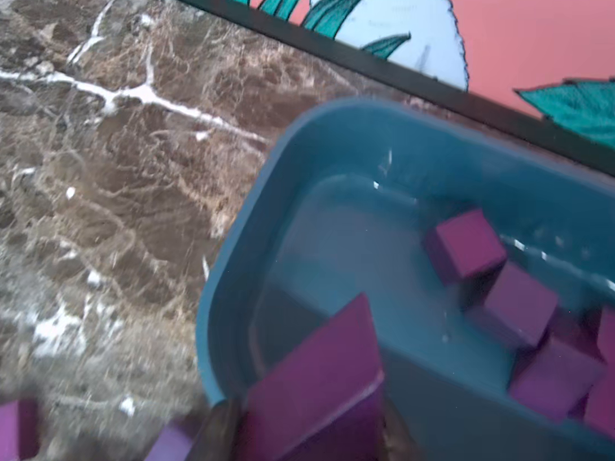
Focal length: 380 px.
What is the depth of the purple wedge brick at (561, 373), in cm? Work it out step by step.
Real size ≈ 3.2 cm
Endpoints: (535, 351), (585, 394)
Apparent size = √((585 − 535)² + (394 − 351)²) = 66 px
Distance = focal length × real size / apparent size = 380 × 3.2 / 66 = 18.4 cm
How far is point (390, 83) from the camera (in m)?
0.309
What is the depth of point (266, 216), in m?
0.204
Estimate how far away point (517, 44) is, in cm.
26.1
